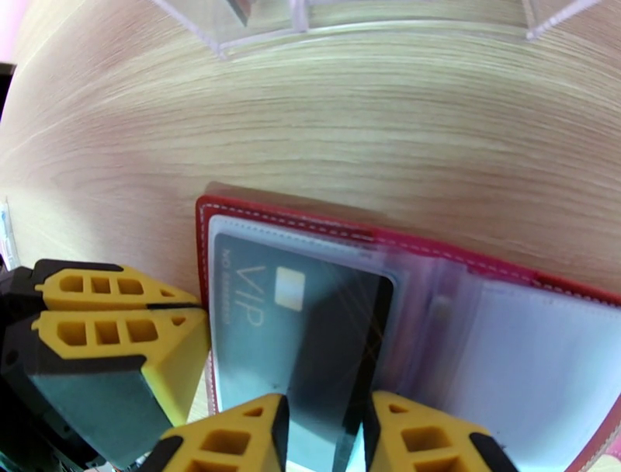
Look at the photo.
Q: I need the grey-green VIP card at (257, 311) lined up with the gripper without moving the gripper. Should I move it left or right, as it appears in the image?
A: right
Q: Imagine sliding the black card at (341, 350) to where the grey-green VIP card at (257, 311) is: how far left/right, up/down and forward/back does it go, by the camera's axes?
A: left by 2.4 centimetres / up by 0.9 centimetres / forward by 0.9 centimetres
